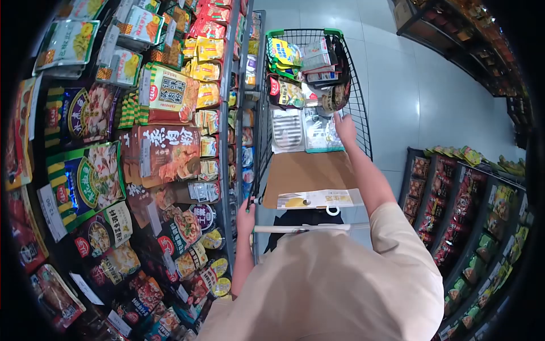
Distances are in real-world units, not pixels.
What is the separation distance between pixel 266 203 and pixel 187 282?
1.913ft

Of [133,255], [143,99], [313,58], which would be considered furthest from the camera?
[313,58]

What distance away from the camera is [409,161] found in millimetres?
1219

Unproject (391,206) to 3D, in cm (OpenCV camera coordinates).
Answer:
(25.6, 7.9, 31.0)

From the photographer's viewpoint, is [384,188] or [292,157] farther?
[292,157]

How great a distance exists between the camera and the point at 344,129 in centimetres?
53.2

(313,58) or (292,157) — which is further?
(292,157)

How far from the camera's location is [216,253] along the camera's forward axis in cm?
92.8

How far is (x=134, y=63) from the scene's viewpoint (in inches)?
12.24

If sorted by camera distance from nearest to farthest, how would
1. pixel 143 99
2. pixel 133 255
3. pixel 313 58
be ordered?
1. pixel 143 99
2. pixel 133 255
3. pixel 313 58

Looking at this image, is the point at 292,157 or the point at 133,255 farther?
the point at 292,157

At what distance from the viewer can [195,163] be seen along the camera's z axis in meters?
0.602

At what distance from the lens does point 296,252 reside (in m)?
0.390

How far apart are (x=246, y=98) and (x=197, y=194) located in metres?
0.764

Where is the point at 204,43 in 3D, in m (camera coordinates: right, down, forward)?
(-0.319, -0.582, 0.595)

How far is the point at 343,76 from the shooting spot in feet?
2.142

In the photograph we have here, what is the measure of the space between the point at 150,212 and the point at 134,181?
0.134m

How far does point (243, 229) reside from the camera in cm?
56.8

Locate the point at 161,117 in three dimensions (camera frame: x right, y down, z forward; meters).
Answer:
(-0.349, -0.162, 0.442)

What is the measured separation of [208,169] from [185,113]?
36.2 cm

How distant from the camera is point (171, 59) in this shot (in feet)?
1.594

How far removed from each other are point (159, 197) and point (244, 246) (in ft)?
1.329

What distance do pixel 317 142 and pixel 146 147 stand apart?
0.764m
